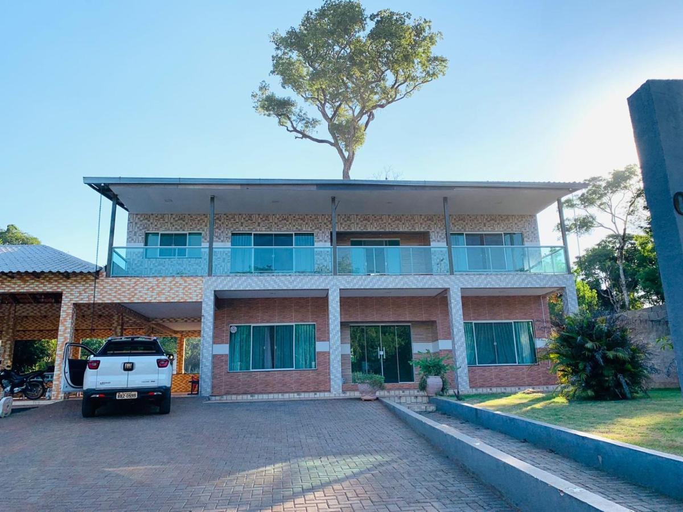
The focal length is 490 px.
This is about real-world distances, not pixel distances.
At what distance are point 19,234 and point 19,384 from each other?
75.1 ft

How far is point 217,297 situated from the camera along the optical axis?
50.1 feet

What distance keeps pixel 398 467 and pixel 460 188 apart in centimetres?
1074

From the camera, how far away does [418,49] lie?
74.8 ft

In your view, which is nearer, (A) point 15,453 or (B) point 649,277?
(A) point 15,453

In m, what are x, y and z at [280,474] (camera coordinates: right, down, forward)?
(-0.67, 2.38, 5.39)

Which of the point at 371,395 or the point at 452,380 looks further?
the point at 452,380

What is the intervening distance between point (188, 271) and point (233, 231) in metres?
2.62

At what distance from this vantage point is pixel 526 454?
19.3ft

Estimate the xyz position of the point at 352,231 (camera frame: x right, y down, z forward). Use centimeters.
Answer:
(37, -85, 1730)

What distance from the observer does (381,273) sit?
49.2 feet

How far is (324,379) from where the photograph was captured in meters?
15.4

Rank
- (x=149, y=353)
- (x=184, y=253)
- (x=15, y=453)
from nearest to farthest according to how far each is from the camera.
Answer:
(x=15, y=453)
(x=149, y=353)
(x=184, y=253)

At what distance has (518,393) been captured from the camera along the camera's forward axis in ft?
43.8

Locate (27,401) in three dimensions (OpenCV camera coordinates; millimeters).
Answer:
(-8934, 4139, 14031)

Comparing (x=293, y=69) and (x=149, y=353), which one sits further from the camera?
(x=293, y=69)

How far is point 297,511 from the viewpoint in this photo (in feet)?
13.5

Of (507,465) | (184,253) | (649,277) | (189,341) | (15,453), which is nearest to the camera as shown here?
(507,465)

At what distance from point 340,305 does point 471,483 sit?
37.0 feet

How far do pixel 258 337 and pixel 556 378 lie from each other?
983cm

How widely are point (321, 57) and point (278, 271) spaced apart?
40.4 feet

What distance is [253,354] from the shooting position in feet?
50.8

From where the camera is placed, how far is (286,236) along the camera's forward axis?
55.9ft
